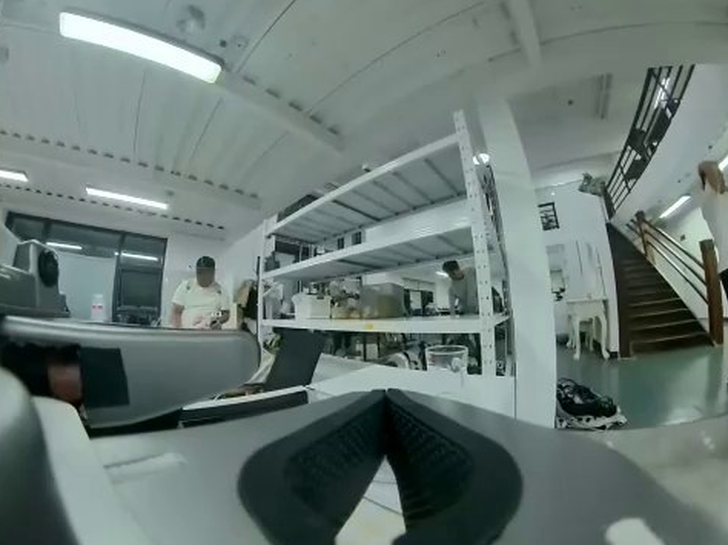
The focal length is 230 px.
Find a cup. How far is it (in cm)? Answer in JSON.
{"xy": [446, 356], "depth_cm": 39.5}
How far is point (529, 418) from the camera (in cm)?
101.5
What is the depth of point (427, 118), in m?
1.677
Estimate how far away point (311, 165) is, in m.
2.527
